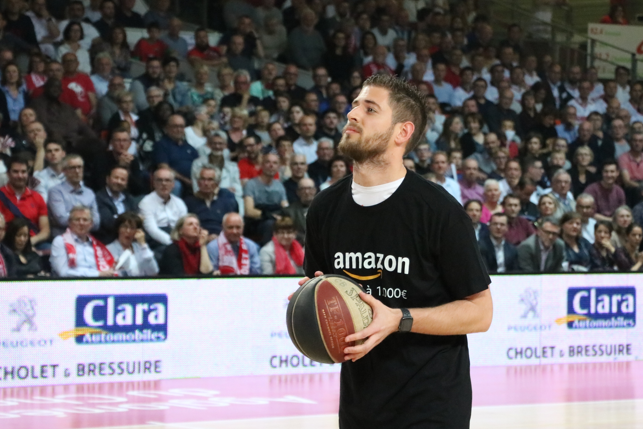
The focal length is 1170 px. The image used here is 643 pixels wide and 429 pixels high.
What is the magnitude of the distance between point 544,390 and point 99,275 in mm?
4440

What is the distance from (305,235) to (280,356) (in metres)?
8.11

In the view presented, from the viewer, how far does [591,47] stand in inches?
872

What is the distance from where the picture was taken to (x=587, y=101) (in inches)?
770

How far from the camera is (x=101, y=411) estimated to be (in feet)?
31.3

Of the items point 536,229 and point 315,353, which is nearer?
point 315,353

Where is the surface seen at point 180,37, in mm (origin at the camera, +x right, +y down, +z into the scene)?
(-1959, -2464, 16259)

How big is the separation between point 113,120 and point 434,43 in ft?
24.0

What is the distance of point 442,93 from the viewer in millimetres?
17946

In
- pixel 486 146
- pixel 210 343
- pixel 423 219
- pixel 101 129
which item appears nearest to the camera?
pixel 423 219

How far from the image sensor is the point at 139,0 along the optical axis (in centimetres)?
1738

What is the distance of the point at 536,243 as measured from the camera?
13.7 metres

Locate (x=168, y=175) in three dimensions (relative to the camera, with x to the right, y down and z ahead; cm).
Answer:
(-163, -42, 1248)

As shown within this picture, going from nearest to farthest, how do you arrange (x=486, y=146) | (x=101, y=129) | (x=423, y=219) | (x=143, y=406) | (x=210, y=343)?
(x=423, y=219) < (x=143, y=406) < (x=210, y=343) < (x=101, y=129) < (x=486, y=146)

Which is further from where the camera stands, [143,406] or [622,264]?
[622,264]

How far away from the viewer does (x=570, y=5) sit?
26.4 m

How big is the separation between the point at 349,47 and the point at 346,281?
14047 mm

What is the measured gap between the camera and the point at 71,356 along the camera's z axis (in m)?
10.9

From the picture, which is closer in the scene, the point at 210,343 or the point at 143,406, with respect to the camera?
the point at 143,406

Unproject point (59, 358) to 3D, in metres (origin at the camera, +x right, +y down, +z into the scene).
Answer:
(-2.42, 1.33, 10.85)

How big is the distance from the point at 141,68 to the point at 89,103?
202 cm

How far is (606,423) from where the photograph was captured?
936cm

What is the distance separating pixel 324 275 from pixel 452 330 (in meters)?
0.45
